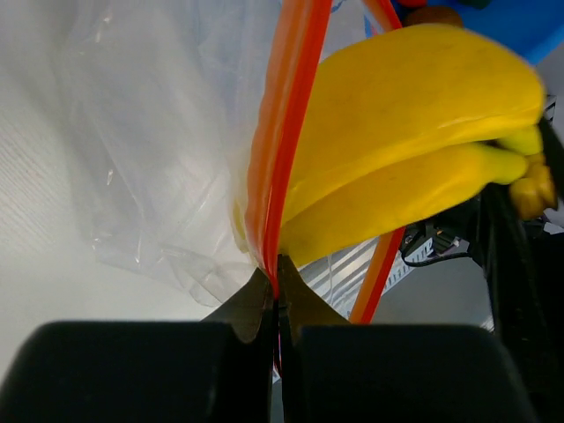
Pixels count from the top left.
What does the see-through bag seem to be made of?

Thin clear plastic

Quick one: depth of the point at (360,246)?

48.4 cm

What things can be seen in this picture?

Bananas, a clear bag with orange-red edging, a blue container, black gripper parts

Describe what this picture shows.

A close-up from a gripper's camera shows yellow bananas beside a clear bag with orange-red strips, with part of a blue container in the top right corner.

